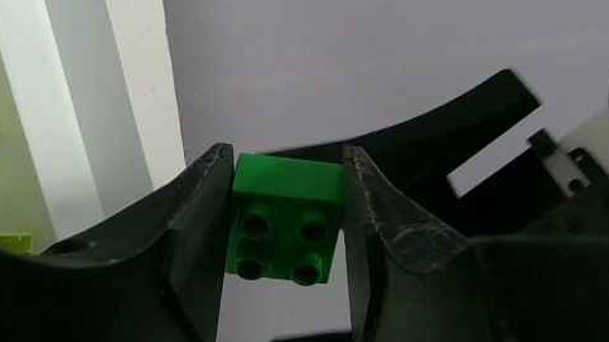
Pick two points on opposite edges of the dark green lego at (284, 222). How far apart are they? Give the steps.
Physical size ≈ 3.5 cm
Edge pixels: (279, 278), (291, 159)
Size in the image = √((291 - 279)² + (278 - 159)²) = 120 px
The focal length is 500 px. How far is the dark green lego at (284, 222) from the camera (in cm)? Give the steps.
Distance from the camera = focal length × physical size / size in the image = 500 × 3.5 / 120 = 14.6 cm
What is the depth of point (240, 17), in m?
0.48
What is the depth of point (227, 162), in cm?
13.1
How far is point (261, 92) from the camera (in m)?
0.48
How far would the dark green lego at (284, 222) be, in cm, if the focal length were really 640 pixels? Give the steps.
Distance from the camera = focal length × physical size / size in the image = 640 × 3.5 / 120 = 18.7 cm
